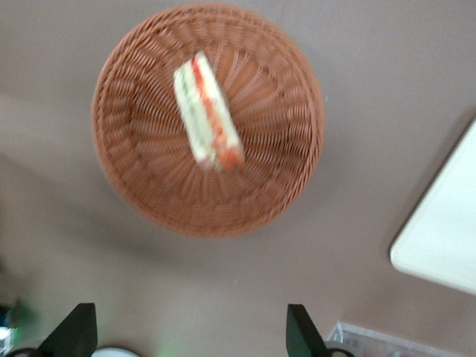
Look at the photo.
### need to line up on the round reddish-brown wicker basket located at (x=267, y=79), how much each way
Give it in cm.
Move 7.7 centimetres to the right and 16.8 centimetres up to align with the round reddish-brown wicker basket.

